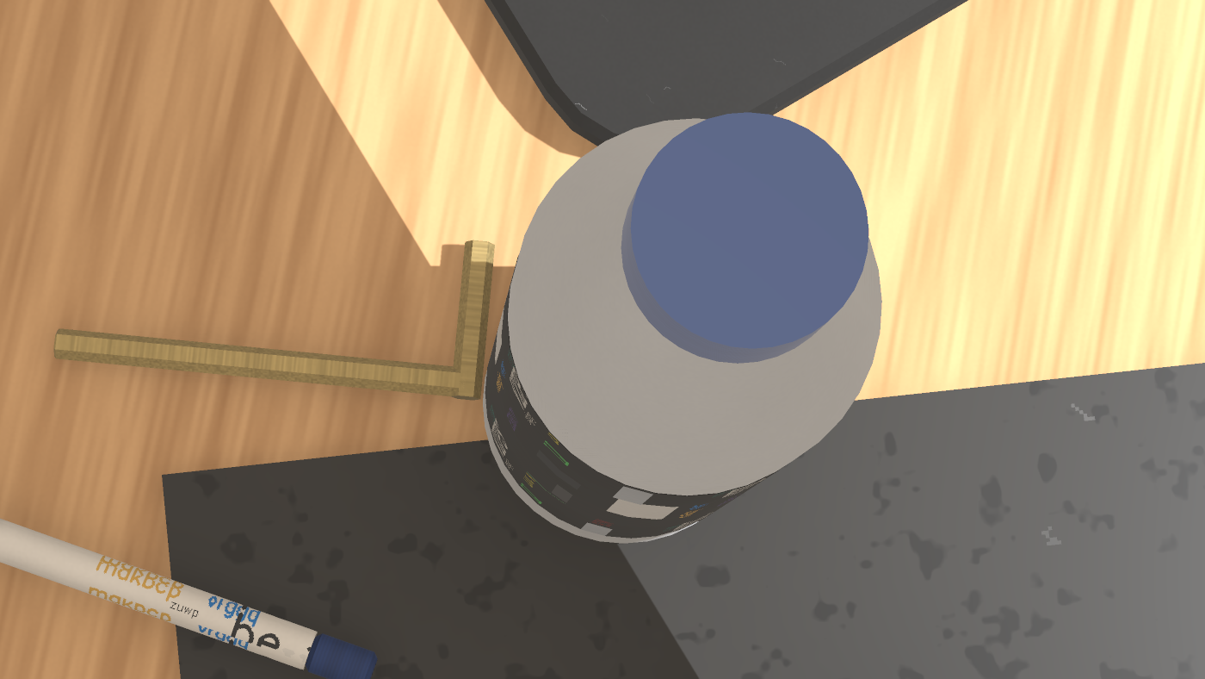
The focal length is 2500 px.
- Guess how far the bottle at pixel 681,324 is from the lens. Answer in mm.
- 309 mm
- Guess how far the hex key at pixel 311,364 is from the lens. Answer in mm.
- 476 mm
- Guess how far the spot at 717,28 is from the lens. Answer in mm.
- 487 mm
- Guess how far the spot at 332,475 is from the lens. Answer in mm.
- 475 mm
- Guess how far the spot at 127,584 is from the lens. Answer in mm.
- 462 mm
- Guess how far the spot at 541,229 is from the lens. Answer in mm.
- 358 mm
